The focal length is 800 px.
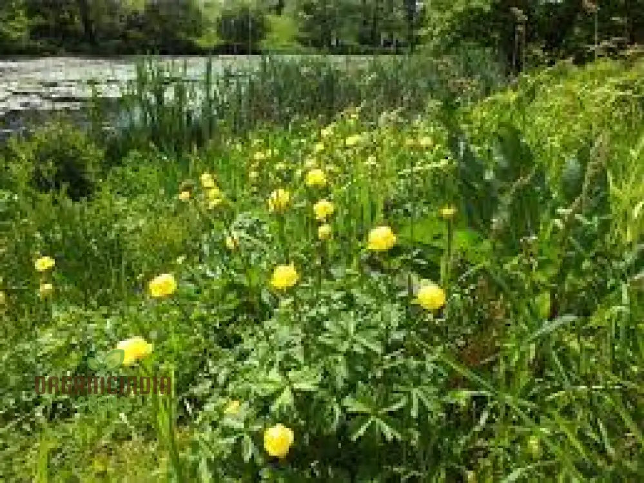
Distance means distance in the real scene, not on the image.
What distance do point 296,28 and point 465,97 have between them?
35701 mm

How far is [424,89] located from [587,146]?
5355 millimetres

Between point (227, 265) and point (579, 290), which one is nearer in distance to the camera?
point (579, 290)

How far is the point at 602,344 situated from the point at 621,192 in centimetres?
63

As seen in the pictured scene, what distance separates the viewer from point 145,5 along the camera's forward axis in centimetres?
3457

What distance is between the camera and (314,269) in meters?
2.21

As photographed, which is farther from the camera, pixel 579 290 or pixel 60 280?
pixel 60 280

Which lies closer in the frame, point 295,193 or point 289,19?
point 295,193

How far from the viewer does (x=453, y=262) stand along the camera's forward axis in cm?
224

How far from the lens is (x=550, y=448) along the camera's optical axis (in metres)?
1.55

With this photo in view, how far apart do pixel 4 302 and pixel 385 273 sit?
137cm

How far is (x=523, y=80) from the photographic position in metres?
5.14

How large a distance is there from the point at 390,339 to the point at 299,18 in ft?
133

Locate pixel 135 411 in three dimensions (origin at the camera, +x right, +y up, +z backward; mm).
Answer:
(-538, -492, -2311)

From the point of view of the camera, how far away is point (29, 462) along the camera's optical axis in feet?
7.01

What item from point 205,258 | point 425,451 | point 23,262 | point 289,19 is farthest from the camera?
point 289,19

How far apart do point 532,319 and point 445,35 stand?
33.9 ft

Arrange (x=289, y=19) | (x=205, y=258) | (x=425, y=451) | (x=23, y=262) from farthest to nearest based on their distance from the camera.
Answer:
(x=289, y=19) → (x=23, y=262) → (x=205, y=258) → (x=425, y=451)

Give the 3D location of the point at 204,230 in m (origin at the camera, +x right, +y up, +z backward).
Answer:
(-0.52, 0.05, -3.57)

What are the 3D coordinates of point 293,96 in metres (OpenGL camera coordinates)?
(-0.25, 1.28, -7.09)

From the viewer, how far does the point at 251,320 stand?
2344mm

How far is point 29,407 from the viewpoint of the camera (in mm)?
2457

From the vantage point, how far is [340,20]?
86.3 feet
